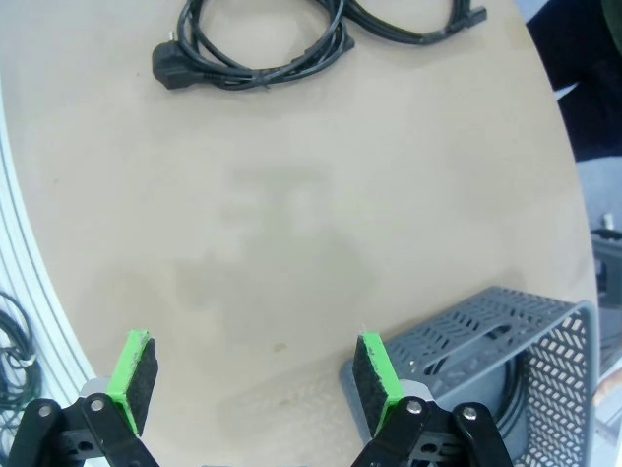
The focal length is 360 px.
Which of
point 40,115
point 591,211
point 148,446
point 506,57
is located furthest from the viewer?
point 591,211

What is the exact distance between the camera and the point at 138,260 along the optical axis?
29.2cm

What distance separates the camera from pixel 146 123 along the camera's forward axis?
285mm

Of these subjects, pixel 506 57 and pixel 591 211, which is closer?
pixel 506 57

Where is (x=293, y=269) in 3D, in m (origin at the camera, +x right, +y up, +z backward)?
(-0.015, -0.031, -0.314)

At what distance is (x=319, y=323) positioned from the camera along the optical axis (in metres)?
0.32

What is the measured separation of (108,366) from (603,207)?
1998 millimetres

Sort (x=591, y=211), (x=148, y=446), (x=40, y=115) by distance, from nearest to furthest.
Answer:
(x=40, y=115) < (x=148, y=446) < (x=591, y=211)

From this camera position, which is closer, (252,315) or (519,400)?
(252,315)

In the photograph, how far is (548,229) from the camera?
0.36m

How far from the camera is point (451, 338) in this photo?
11.23 inches

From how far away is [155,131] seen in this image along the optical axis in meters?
0.29

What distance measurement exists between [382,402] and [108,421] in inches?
3.04

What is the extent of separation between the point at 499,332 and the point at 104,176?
363mm

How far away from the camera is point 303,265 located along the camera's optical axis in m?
0.32

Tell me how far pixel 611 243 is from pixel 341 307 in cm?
152.9

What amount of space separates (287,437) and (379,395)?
0.912ft

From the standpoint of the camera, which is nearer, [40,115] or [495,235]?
[40,115]

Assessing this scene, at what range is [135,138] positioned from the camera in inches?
11.20

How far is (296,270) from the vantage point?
1.031ft

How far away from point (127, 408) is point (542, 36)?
2.723 ft

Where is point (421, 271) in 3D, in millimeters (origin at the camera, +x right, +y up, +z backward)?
(107, -36, -334)

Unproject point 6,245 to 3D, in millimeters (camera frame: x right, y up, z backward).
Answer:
(-459, -15, -400)
